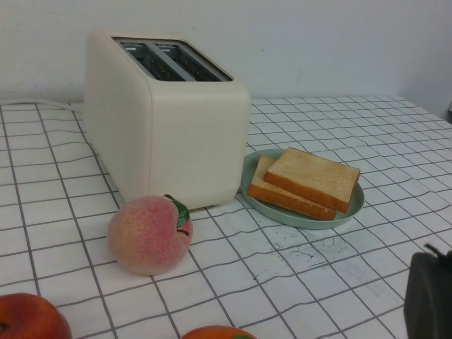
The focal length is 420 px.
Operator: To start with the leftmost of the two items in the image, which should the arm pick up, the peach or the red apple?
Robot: the red apple
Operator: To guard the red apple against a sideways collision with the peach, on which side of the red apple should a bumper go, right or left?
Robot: right
